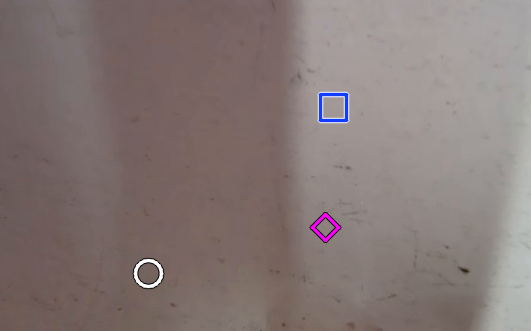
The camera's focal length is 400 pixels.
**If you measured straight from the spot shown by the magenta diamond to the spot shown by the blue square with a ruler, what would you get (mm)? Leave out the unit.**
31

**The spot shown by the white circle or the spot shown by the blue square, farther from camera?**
spot shown by the white circle

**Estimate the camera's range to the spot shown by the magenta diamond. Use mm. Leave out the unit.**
106

